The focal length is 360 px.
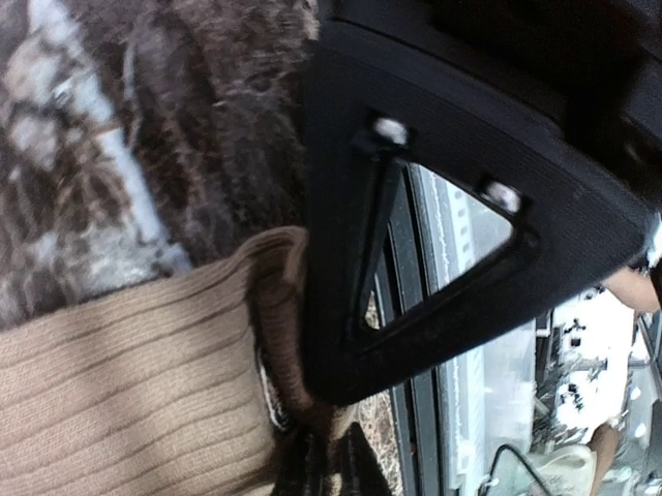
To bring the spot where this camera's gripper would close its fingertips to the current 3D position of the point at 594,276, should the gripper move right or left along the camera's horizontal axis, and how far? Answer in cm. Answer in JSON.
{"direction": "right", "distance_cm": 3.8}

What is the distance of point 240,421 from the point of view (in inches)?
2.81

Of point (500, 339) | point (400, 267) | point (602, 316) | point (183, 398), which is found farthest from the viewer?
point (602, 316)

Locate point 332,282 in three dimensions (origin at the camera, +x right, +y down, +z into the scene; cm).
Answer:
(0.2, 0.7, 7.4)

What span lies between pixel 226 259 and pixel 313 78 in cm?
4.2

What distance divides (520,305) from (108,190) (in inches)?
3.04

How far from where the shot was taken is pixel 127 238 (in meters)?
0.062

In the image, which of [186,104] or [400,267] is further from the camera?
[400,267]

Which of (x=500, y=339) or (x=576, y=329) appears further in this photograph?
(x=576, y=329)

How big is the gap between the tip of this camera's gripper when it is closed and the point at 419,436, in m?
0.088

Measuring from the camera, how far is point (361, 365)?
75mm

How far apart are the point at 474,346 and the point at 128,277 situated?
0.221 ft

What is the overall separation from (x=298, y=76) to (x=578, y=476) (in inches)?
26.05

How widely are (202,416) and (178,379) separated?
0.033 ft

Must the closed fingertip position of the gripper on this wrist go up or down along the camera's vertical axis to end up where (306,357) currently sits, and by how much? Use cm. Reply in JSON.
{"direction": "up", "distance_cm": 2.8}

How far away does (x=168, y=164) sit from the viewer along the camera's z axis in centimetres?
7.0

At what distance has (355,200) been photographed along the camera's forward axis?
0.223 ft

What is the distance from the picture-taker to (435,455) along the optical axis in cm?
17.4

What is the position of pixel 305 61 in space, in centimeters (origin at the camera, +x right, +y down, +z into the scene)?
(-0.6, -6.3, 10.8)

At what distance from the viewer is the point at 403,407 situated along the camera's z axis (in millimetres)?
144

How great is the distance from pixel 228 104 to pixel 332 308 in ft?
0.185

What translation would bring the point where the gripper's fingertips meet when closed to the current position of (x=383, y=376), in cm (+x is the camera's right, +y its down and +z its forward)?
(1.1, -2.6, -1.9)

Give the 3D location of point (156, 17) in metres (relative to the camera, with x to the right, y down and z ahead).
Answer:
(-0.040, -0.055, 0.066)

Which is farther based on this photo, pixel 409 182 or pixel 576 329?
pixel 576 329

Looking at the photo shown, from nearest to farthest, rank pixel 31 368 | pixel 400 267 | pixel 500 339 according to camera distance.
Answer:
pixel 31 368, pixel 400 267, pixel 500 339

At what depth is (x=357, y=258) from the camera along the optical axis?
0.076m

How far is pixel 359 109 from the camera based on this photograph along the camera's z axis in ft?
0.182
